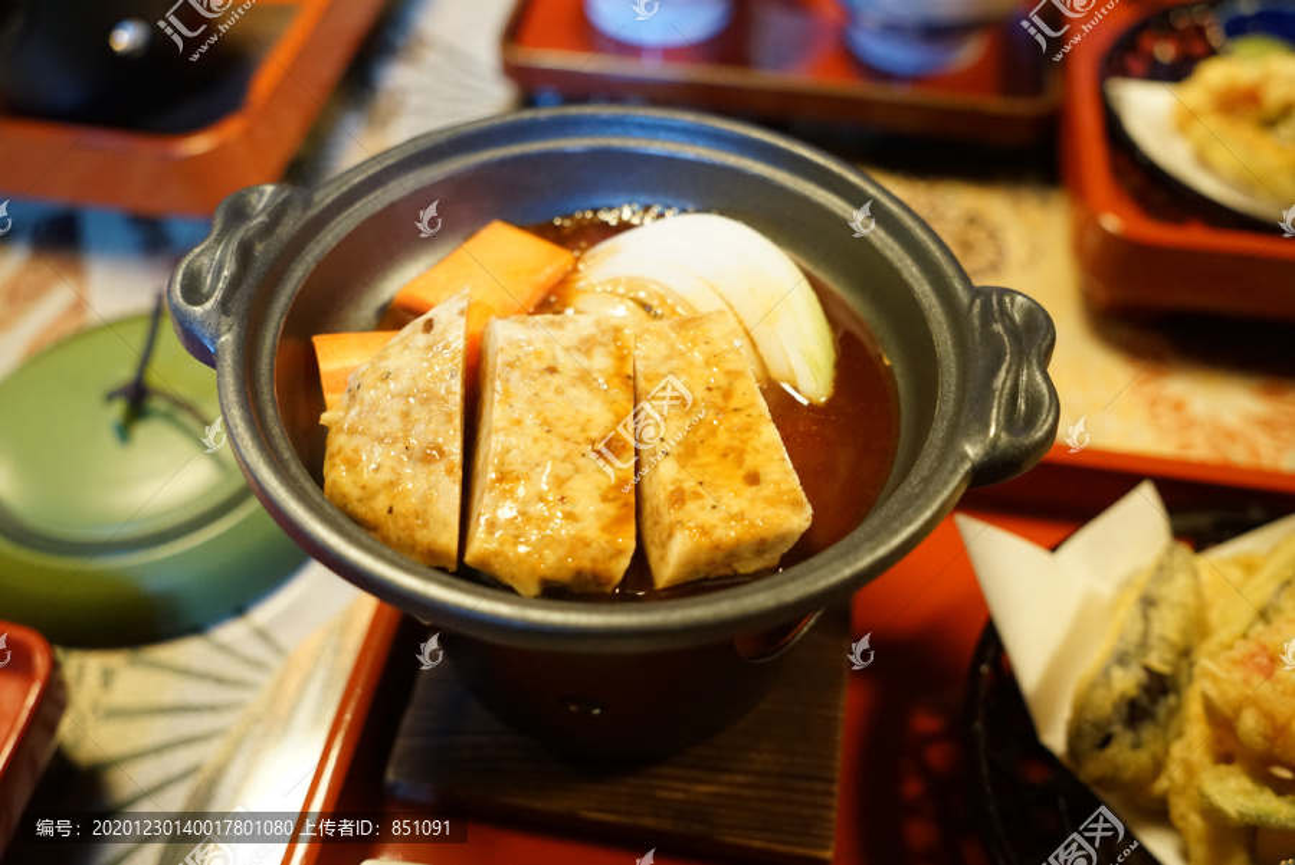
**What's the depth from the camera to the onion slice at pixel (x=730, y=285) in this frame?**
Roughly 261 millimeters.

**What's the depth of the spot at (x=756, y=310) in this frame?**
Roughly 260 millimeters.

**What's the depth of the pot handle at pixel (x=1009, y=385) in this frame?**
Roughly 210 millimeters.

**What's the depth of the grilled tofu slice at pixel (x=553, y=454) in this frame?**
Roughly 214 millimeters.

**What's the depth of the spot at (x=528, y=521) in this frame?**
Roughly 206 millimeters.

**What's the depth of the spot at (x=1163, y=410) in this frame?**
Roughly 368 millimeters.

